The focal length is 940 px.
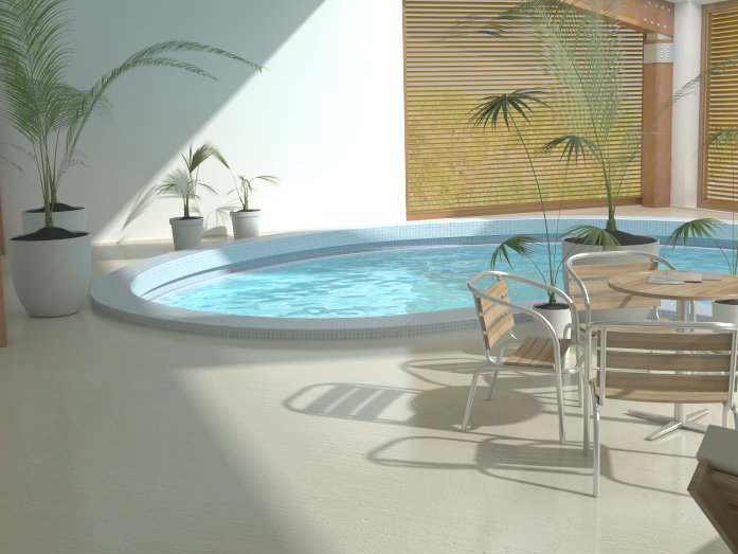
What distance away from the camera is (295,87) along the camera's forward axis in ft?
41.0

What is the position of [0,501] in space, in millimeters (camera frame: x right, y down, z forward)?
(-1546, 941, 3923)

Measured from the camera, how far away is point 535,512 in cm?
374

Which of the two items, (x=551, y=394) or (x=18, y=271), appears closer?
(x=551, y=394)

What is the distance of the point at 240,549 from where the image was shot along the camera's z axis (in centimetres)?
346

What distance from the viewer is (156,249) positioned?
37.2 ft

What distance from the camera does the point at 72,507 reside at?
3848mm

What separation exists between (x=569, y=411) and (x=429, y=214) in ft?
29.1

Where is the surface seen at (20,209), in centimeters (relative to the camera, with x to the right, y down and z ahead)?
(-431, -84, 1146)

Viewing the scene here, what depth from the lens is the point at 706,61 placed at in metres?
13.9

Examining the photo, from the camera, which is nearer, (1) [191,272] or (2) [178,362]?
(2) [178,362]

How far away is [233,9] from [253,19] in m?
0.29

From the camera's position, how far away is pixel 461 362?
594 cm

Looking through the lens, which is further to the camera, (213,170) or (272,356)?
(213,170)

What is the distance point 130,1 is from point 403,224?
4524 mm

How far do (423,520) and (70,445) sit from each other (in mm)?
1901

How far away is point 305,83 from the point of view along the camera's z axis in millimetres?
12539

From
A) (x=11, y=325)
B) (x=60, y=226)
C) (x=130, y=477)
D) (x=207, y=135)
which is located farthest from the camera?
(x=207, y=135)

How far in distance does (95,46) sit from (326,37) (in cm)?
304

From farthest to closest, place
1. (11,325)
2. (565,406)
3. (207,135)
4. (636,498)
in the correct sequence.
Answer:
(207,135) > (11,325) > (565,406) > (636,498)

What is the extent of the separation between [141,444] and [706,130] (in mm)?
11717

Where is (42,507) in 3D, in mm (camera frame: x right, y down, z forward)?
(-1341, 948, 3852)

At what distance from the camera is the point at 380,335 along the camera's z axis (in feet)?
21.7
